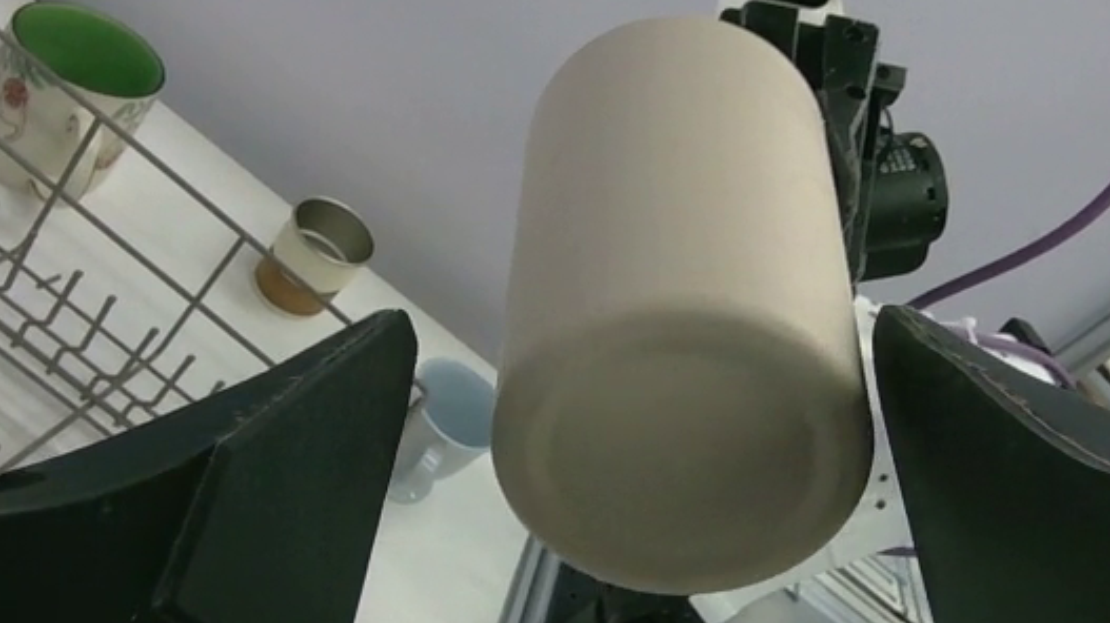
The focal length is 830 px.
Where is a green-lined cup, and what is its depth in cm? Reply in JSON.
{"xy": [26, 114], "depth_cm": 57.2}
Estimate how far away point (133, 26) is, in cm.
81.5
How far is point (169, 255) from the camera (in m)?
0.661
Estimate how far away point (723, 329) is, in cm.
11.5
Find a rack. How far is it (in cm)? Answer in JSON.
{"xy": [121, 337], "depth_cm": 58.0}
